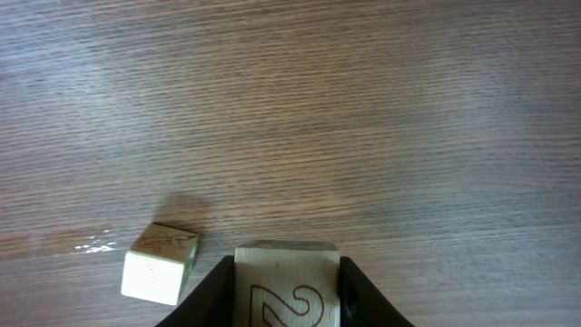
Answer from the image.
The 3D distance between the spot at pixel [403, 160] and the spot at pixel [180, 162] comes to 12.6 cm.
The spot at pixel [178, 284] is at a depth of 15.5 cm.
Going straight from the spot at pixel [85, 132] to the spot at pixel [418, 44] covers 18.2 cm.
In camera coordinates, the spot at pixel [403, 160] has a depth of 16.7 cm.
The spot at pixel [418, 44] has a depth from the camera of 14.8 cm.
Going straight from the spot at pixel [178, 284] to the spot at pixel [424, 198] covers 14.7 cm.
